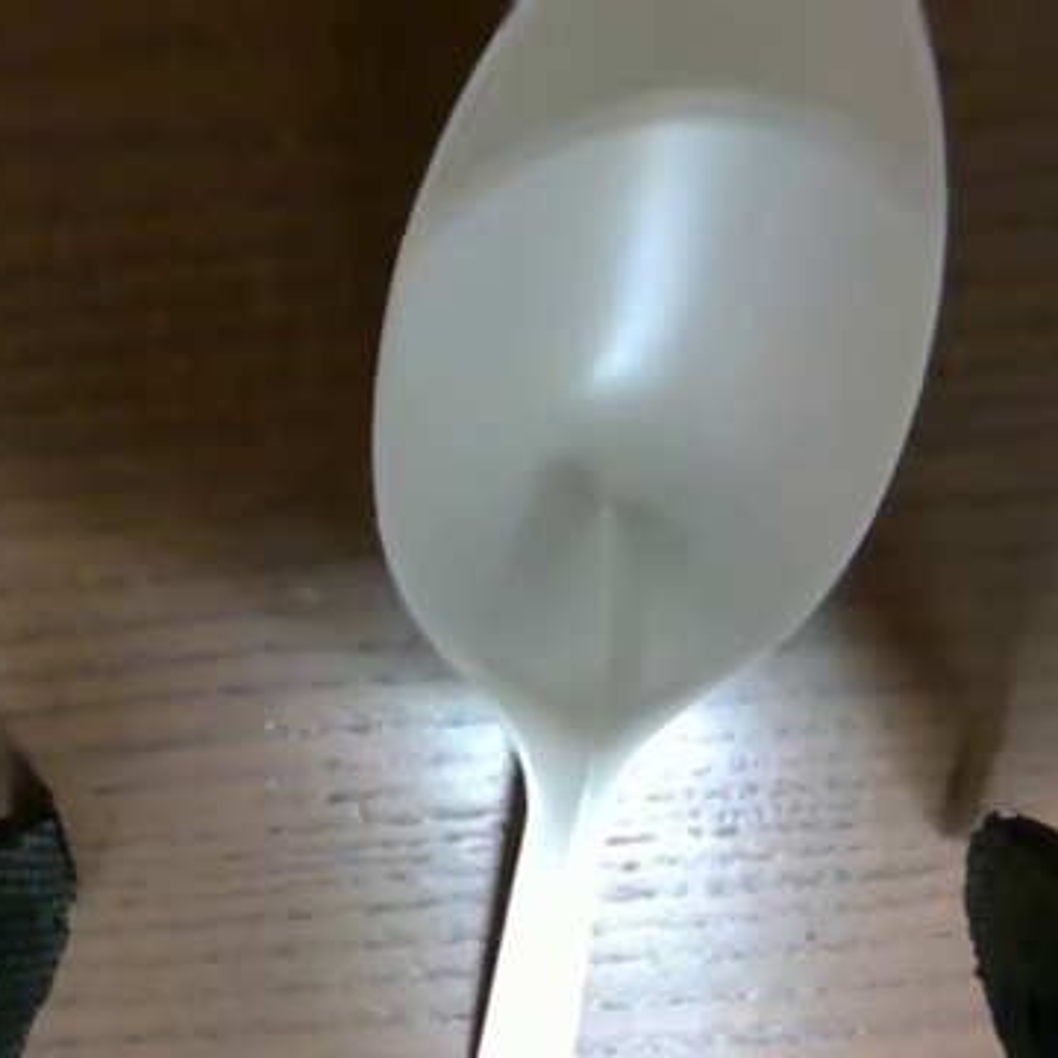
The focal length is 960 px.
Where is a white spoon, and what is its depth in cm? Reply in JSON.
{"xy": [671, 265], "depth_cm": 6.8}
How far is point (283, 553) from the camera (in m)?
0.081
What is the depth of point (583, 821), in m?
0.093
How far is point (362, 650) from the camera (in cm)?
8.6
